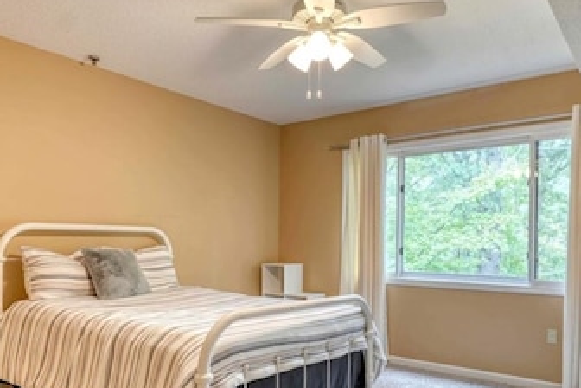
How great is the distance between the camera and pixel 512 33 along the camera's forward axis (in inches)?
119

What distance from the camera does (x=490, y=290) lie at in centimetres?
384

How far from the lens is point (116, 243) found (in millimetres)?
3798

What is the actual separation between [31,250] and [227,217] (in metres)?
1.96

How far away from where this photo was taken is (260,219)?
510 centimetres

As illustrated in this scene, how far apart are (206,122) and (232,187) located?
69 cm

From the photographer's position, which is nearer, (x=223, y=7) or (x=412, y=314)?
(x=223, y=7)

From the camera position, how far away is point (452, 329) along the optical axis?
399 cm

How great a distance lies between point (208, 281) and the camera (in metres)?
4.48

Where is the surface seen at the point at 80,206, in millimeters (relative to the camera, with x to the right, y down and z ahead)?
(-1594, 118, 3613)

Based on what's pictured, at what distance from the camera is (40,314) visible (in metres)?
2.71

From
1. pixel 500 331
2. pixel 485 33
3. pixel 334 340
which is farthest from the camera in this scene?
pixel 500 331

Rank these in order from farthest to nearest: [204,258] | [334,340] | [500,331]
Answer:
[204,258], [500,331], [334,340]

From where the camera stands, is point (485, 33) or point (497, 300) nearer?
point (485, 33)

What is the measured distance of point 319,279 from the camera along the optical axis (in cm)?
488

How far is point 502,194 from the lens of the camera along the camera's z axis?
3.97 metres

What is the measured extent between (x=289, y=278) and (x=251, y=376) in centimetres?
282

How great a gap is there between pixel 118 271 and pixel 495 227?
3.06 metres

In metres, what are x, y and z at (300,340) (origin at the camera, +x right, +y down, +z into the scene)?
(0.05, 0.74, 2.26)

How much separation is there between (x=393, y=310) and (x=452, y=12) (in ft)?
8.74

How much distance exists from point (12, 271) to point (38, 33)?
62.5 inches

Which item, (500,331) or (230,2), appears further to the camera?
(500,331)

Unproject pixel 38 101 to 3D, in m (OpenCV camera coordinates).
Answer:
(-1.78, -0.63, 3.47)
